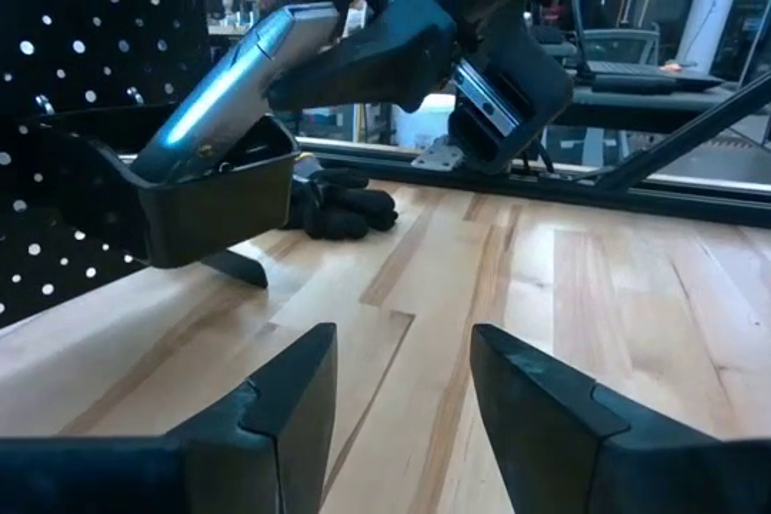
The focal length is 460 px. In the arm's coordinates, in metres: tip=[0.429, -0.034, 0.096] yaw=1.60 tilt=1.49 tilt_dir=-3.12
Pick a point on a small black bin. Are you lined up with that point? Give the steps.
Small black bin: pixel (174, 223)
Spot straight below the gripper: below the picture
Gap right in the picture ≈ -0.092 m
Gap up in the picture ≈ 0.098 m
Picture right, in the arm's axes = (cos(yaw), sin(yaw)) = (cos(1.60), sin(1.60)) = (-0.029, 1.000)
Picture up, in the arm's axes = (-sin(yaw), cos(yaw)) = (-1.000, -0.029)
Move = gap right · picture right + gap up · picture up = -0.092 · (-0.029, 1.000) + 0.098 · (-1.000, -0.029) = (-0.095, -0.095) m
Goal = tip + move = (0.429, -0.034) + (-0.095, -0.095) = (0.334, -0.129) m
Length of the move = √((-0.095)² + (-0.095)²) = 0.134 m
Lined up (within 0.02 m)? 0.134 ≥ 0.02, so no
